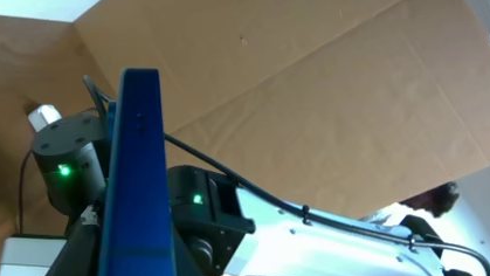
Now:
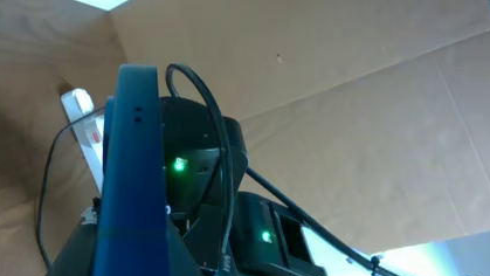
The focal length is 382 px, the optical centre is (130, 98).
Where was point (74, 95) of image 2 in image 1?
[40, 112]
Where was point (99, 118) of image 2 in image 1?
hidden
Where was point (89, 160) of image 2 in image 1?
hidden
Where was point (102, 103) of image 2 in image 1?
[72, 116]
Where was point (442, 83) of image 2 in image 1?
[402, 38]
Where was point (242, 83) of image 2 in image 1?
[212, 70]
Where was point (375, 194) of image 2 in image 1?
[359, 156]
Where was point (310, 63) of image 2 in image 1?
[273, 40]
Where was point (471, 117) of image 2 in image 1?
[435, 66]
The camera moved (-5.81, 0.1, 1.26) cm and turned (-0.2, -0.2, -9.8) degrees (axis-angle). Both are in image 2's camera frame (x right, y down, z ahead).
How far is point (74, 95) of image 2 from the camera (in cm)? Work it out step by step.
Same point in image 1: (40, 112)
Lens distortion: small
With the camera's turn undone = (40, 112) rotated by (0.2, 0.2, 9.8) degrees = (40, 95)
Disparity in x = 40 − 74 = -34 px
Pixels from centre = 40 − 130 = -90 px
Depth = (focal length × move right − pixels from centre × move ahead) ÷ disparity = (382 × (-5.81) − (-90) × 1.26) ÷ (-34) = (-2219.42 − (-113.4)) ÷ (-34) = -2106.02 ÷ (-34) = 61.9 cm
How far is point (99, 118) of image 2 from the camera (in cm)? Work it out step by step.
Same point in image 1: hidden, so can't triangulate
Depth ≈ 62.6 cm
